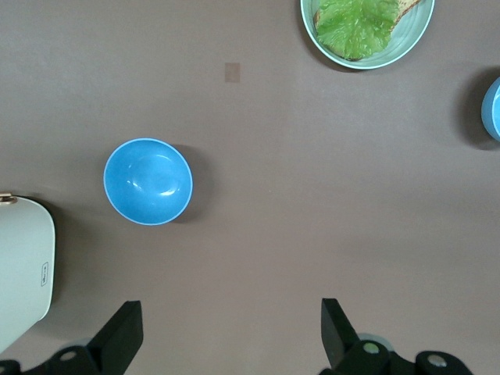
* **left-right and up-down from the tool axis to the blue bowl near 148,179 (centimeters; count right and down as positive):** [-16.3, -5.1]
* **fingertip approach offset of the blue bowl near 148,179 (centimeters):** 34.5
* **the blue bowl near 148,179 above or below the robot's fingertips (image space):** above
